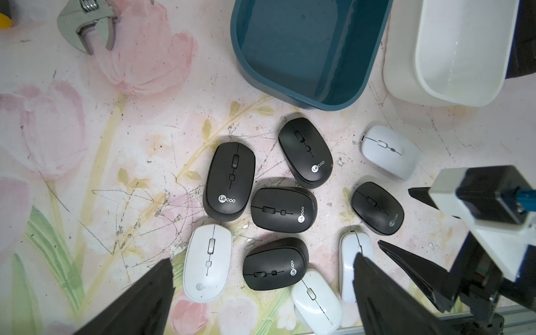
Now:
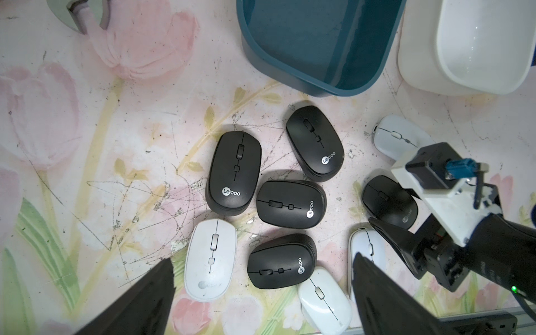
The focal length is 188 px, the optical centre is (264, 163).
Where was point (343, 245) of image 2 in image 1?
[334, 248]
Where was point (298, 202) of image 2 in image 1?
[290, 208]
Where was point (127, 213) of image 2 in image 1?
[129, 220]
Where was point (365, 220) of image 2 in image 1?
[355, 224]
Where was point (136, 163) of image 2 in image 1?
[138, 173]
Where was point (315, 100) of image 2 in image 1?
[306, 112]
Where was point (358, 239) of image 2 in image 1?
[347, 241]
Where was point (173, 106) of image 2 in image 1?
[173, 119]
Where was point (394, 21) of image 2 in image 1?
[375, 43]
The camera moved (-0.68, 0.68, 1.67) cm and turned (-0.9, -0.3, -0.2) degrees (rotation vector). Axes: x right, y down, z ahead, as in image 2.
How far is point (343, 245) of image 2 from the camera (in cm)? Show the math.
In image 1: (334, 248)
Lens distortion: small
With the camera's turn undone = (334, 248) rotated by (0.9, 0.3, 0.2) degrees = (334, 245)
Parallax in x = 334 - 343 = -9 px, too small to triangulate
Depth ~ 29.4 cm
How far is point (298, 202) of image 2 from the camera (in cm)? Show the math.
In image 1: (290, 208)
Lens distortion: small
With the camera's turn undone = (290, 208) rotated by (0.9, 0.3, 0.2) degrees = (291, 205)
Parallax in x = 291 - 298 = -7 px, too small to triangulate
Depth ~ 23.8 cm
